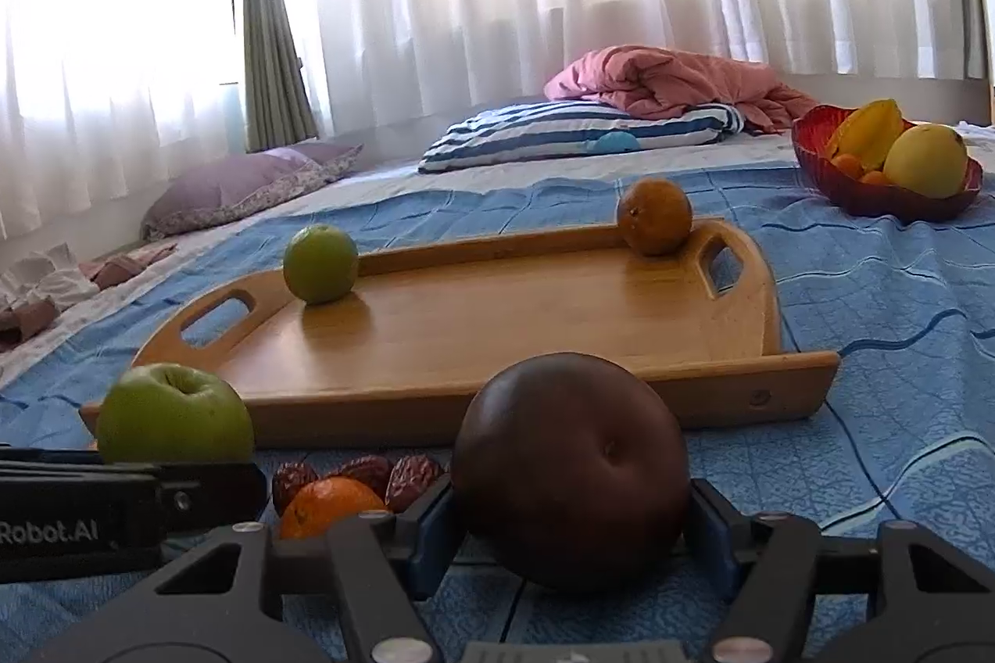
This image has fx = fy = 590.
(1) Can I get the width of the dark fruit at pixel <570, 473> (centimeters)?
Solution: That'd be about 5.2cm.
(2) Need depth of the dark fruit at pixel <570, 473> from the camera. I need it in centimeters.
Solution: Around 11.2cm.
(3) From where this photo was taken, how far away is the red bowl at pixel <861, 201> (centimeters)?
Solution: About 49.1cm.
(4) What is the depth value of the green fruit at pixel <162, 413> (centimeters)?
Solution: About 14.3cm from the camera.
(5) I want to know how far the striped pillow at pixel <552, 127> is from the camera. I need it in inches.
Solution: Around 46.7in.
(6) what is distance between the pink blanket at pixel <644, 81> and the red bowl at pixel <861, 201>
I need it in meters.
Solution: Best guess: 0.786m.
